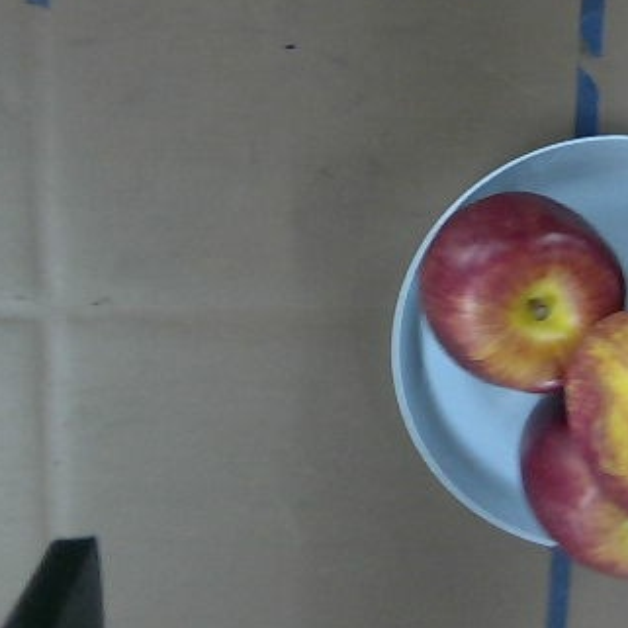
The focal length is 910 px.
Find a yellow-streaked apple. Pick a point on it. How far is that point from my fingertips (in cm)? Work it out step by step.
Where the fingertips would meet: at (372, 554), depth ≈ 16.0 cm
Yellow-streaked apple: at (517, 274), depth ≈ 32.7 cm
Forward = object depth - fingertip depth = 32.7 - 16.0 = 16.7 cm
Right of the fingertips ≈ 6.4 cm
Down from the fingertips ≈ -4.0 cm
Straight-line distance = √(forward² + right² + down²) = √(16.7² + 6.4² + (-4.0)²) = 18.3 cm
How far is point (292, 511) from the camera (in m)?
0.417
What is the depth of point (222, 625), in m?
0.426
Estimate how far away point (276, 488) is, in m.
0.416
